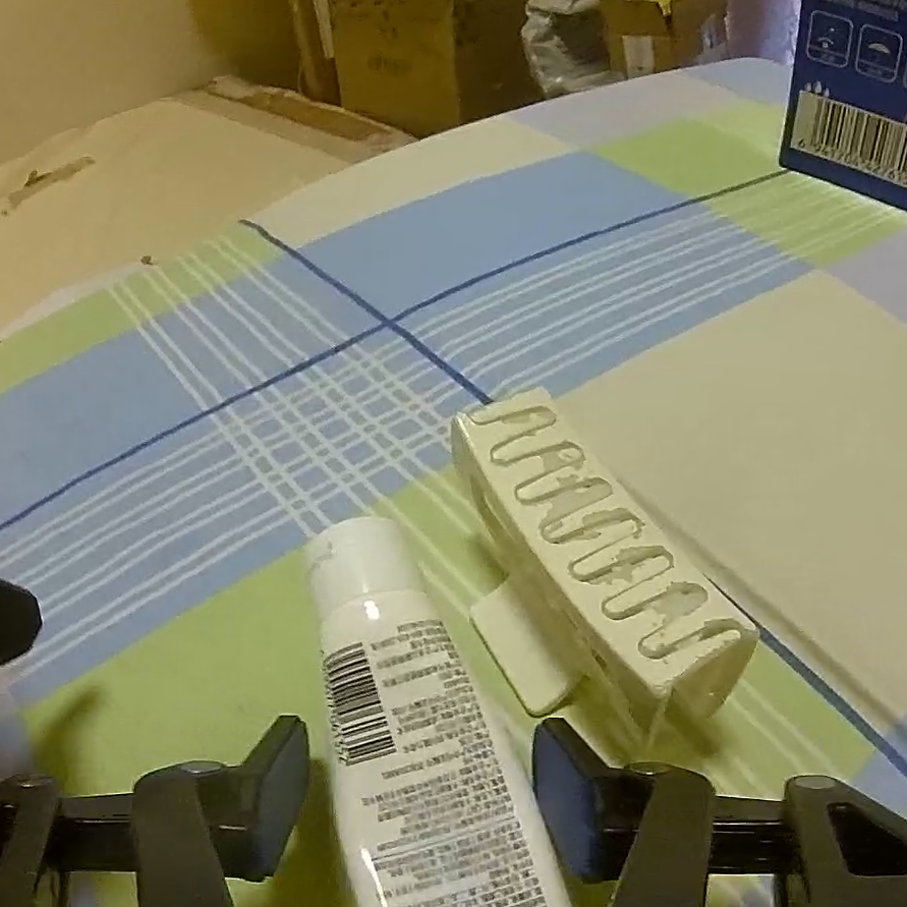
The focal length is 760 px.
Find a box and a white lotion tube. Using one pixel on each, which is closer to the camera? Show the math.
Box: pixel (661, 30), depth ≈ 75.3 cm
White lotion tube: pixel (440, 825), depth ≈ 13.8 cm
Comparison: 13.8 < 75.3
Closer to the camera: white lotion tube
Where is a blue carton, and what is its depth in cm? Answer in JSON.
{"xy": [887, 57], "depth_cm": 26.5}
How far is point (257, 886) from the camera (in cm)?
14.9
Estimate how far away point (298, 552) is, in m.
0.20
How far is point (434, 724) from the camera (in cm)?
15.0
